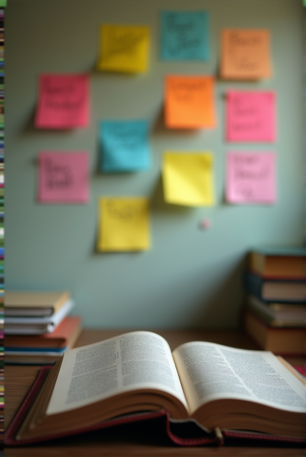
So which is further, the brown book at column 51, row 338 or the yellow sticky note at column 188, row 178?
the yellow sticky note

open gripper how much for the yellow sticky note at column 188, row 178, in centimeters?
8.0cm

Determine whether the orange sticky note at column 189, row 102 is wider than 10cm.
no

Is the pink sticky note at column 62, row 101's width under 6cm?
no

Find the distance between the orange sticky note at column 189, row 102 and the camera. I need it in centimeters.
85.9cm

